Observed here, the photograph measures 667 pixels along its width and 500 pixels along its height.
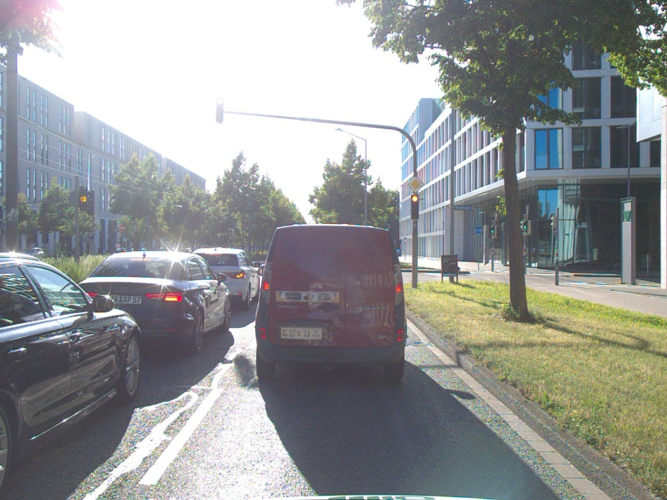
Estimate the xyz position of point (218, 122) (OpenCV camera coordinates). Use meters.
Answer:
(-3.96, -4.17, 23.16)

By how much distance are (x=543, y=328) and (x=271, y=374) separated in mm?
6189

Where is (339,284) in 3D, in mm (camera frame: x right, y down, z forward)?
(71, 363, 7474)

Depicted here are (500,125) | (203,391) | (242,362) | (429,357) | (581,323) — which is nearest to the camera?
(203,391)

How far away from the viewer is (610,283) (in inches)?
1262

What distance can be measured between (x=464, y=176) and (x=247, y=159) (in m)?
23.4

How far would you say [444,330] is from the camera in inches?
458

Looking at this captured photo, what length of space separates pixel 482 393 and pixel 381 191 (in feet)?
195

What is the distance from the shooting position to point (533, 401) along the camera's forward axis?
6.44 meters

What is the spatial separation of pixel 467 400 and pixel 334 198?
194 ft

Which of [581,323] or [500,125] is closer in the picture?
[581,323]

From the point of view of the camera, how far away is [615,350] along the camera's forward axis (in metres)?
9.44

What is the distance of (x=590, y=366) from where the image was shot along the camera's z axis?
26.8 feet

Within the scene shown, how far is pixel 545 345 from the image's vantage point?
9.71 meters

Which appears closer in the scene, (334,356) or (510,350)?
(334,356)

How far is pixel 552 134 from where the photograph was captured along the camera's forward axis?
161 feet

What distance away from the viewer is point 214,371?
8.41m

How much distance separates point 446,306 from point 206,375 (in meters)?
8.78

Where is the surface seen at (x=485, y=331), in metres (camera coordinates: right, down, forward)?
(2.55, 1.30, 11.22)

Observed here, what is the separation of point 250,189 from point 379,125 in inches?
1791

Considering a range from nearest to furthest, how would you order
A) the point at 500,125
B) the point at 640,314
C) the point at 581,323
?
the point at 581,323 < the point at 500,125 < the point at 640,314

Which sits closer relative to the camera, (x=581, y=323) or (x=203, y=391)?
(x=203, y=391)

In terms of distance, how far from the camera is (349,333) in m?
7.44
